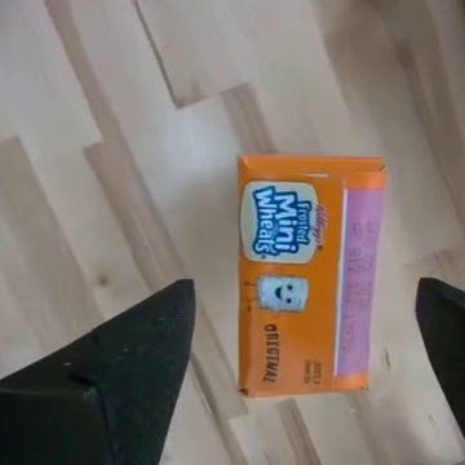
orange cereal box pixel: [311, 277]
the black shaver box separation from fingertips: Black shaver box not found
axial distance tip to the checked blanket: Checked blanket not found
